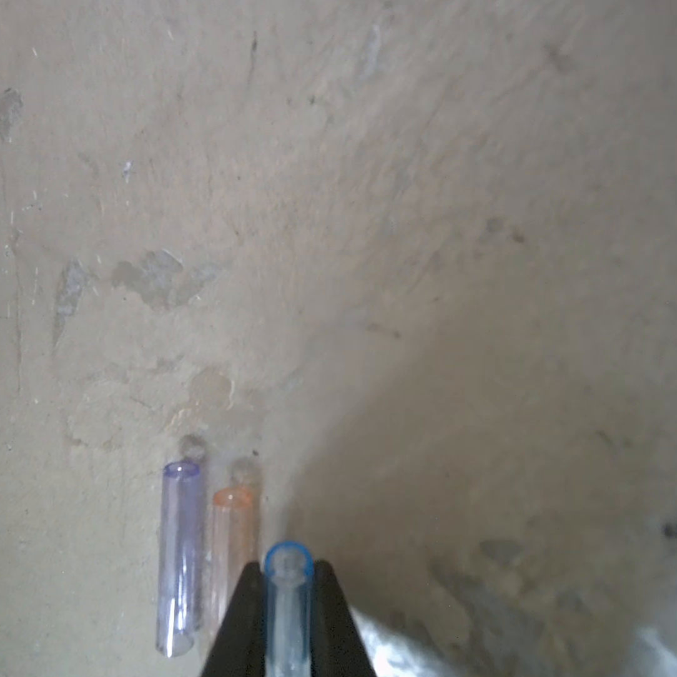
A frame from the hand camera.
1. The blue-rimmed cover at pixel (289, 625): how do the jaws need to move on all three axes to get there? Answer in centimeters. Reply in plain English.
Go 0.1 centimeters to the right, 1.1 centimeters down and 0.1 centimeters back.
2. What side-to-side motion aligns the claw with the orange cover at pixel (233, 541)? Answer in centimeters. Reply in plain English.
My estimate is 1.3 centimeters to the left.
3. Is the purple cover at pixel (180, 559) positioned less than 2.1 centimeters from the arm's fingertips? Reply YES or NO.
NO
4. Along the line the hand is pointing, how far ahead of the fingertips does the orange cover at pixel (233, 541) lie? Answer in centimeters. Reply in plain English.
Approx. 1.4 centimeters.
